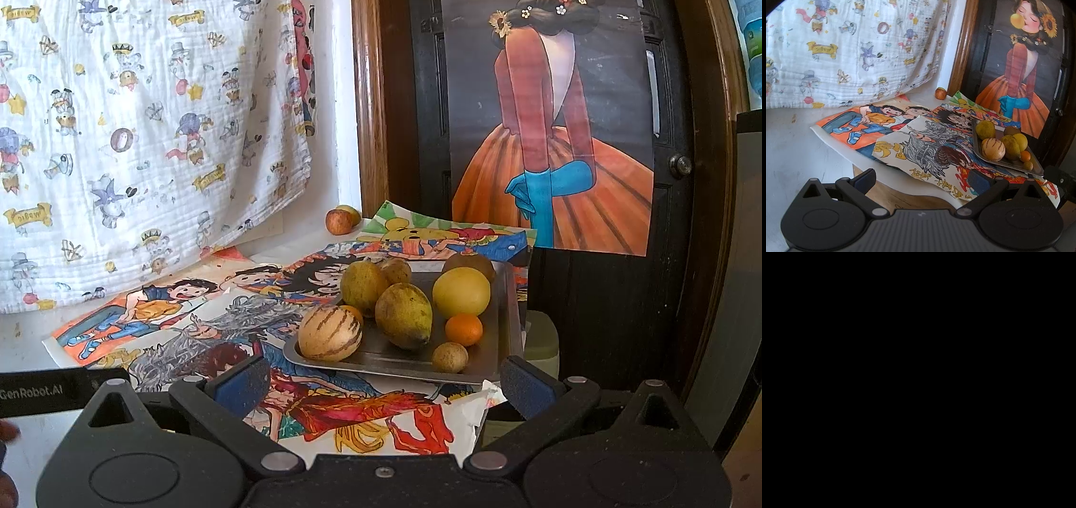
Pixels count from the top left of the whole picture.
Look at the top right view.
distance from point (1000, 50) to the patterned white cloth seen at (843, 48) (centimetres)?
99.1 centimetres

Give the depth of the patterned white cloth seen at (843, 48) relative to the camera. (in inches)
9.4 inches

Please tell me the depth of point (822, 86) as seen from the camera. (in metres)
0.233 metres

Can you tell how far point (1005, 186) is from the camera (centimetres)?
7.4 centimetres

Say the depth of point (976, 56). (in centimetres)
90.1 centimetres

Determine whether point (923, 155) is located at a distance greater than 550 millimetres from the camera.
no

